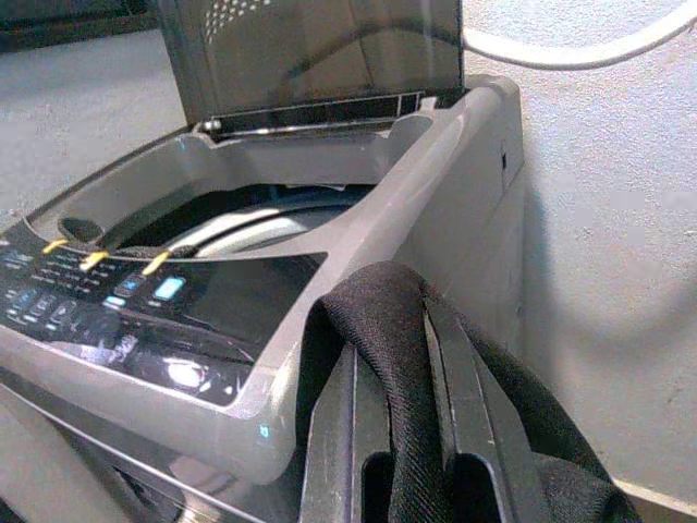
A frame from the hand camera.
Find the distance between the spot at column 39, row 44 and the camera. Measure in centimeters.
The camera is 62.2 cm from the spot at column 39, row 44.
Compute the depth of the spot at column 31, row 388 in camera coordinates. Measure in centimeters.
It's 29.8 cm away.
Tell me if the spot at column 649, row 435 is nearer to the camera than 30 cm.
No
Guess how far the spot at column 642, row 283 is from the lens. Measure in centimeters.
The spot at column 642, row 283 sits about 58.7 cm away.
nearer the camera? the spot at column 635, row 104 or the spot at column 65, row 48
the spot at column 635, row 104
